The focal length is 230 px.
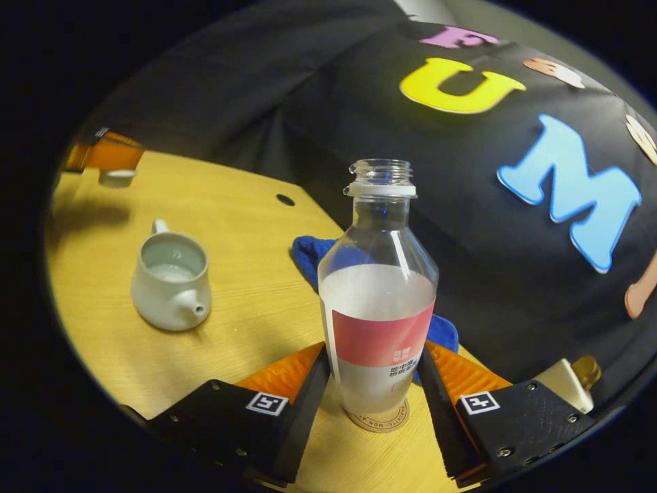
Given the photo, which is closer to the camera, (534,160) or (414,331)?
(414,331)

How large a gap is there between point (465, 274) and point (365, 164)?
43.8 cm

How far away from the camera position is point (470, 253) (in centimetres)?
40.5

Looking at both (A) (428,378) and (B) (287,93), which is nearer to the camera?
(A) (428,378)

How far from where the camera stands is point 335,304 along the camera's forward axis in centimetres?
9.3

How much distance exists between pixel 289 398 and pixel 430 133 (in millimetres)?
619

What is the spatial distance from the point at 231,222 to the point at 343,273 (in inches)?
14.95

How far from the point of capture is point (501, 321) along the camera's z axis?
0.344 m

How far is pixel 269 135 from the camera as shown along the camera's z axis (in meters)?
0.873

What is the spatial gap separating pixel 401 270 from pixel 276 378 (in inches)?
3.48

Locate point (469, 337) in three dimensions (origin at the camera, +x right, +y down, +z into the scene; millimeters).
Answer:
(310, 238, 389)

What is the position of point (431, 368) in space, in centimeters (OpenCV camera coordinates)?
(5.2, 7.5, 9.3)

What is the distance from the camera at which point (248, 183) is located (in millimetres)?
641

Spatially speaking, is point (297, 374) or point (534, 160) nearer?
point (297, 374)

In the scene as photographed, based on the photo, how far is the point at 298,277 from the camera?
35.4cm

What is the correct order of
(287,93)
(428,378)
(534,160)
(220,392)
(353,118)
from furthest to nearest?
(287,93) > (353,118) > (534,160) > (428,378) > (220,392)

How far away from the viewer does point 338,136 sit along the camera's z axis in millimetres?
643

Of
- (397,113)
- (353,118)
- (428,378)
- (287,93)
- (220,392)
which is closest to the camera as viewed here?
(220,392)

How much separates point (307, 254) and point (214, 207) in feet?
0.817

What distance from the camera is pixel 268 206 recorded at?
1.800 feet

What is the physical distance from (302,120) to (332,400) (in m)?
0.968

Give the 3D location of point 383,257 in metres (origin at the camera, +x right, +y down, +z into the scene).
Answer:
(0.023, 0.005, 0.089)

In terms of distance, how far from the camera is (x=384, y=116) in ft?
1.769
